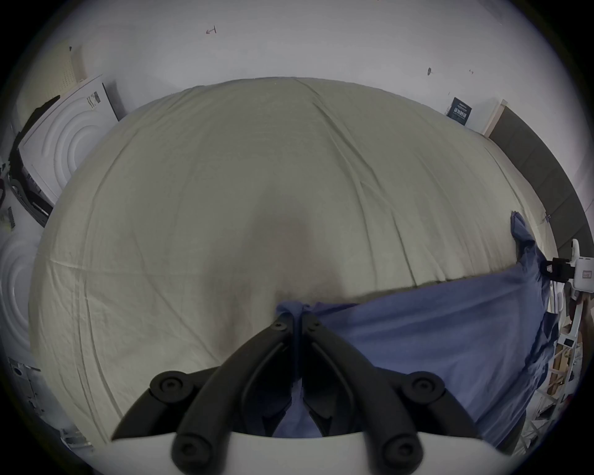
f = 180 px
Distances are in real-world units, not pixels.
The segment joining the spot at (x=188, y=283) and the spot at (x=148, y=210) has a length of 115 mm.
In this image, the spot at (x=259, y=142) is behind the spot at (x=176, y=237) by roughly 69 mm.
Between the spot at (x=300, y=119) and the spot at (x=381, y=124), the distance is 165 mm.
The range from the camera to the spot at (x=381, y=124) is 272 mm.
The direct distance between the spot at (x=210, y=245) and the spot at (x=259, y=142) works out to 155 mm.
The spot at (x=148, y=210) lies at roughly 156 mm from the camera.
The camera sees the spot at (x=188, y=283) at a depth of 124 mm.
